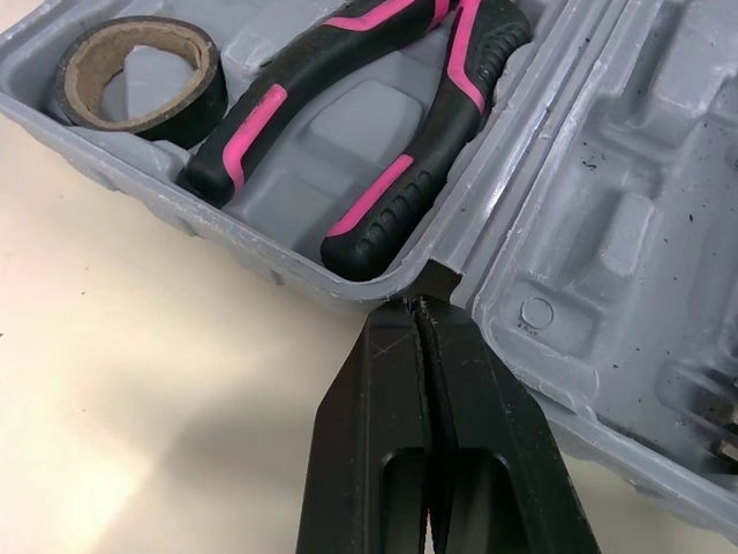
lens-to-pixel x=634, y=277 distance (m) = 0.11
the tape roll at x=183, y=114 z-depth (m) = 0.11
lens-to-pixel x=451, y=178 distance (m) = 0.10
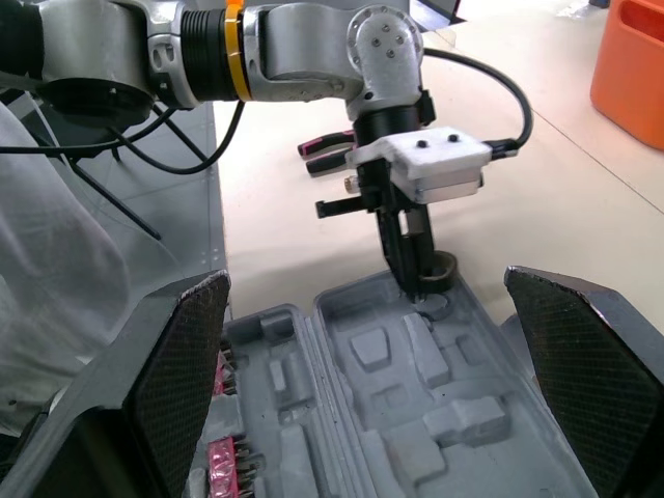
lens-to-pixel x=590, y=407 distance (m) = 0.07
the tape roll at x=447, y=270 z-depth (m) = 0.30
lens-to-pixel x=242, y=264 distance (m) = 0.40
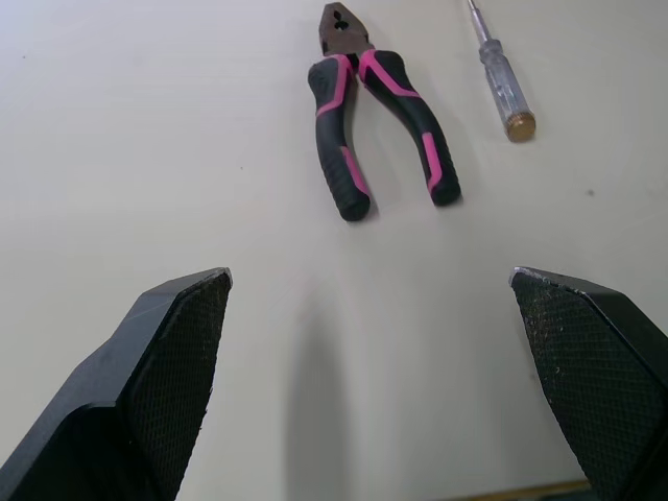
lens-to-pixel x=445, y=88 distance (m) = 0.21
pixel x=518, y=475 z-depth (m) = 0.11
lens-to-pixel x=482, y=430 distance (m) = 0.12
